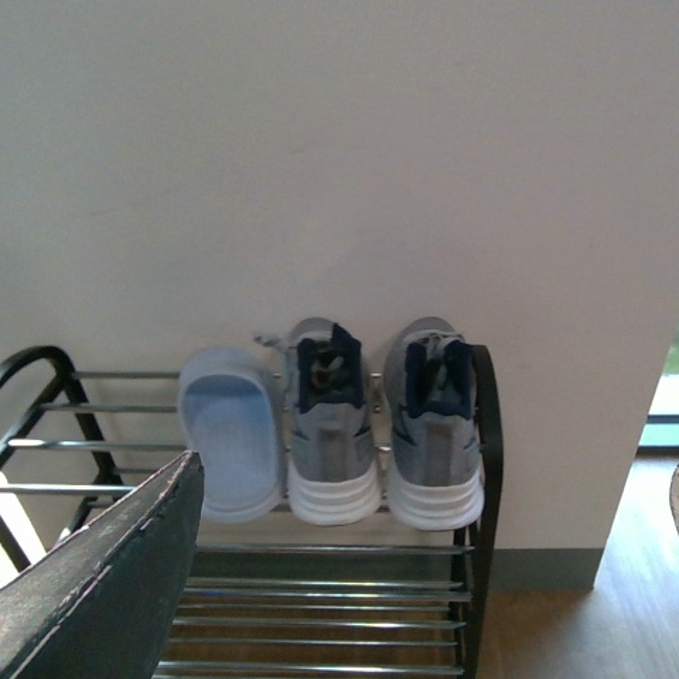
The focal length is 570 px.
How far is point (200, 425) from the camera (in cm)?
54.0
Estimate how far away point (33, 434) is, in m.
0.71
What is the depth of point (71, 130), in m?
0.54
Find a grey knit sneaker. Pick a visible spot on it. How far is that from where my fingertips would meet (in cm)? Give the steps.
Where the fingertips would meet: at (436, 472), depth: about 10.0 cm
Grey knit sneaker: at (430, 381), depth: about 49.7 cm
Ahead = object depth - fingertip depth = 49.7 - 10.0 = 39.7 cm
Right of the fingertips: about 2.6 cm
Down from the fingertips: about 0.8 cm
Distance = sqrt(ahead^2 + right^2 + down^2) = sqrt(39.7^2 + 2.6^2 + 0.8^2) = 39.8 cm
